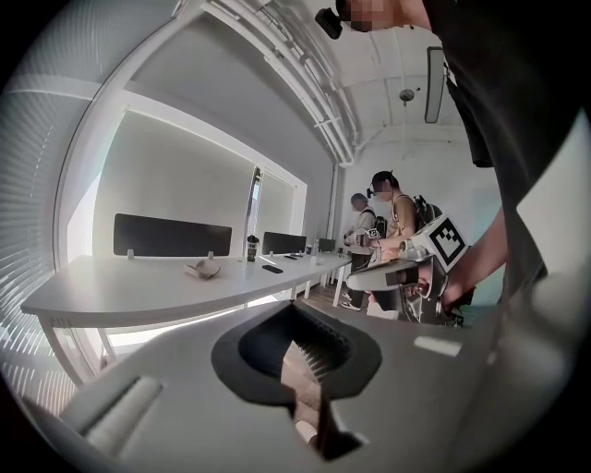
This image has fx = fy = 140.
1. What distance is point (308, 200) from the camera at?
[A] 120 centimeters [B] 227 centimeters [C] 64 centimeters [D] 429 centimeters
[B] 227 centimeters
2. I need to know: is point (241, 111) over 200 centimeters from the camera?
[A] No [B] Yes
[A] No
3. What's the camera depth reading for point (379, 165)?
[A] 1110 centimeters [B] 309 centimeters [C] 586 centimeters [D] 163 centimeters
[B] 309 centimeters
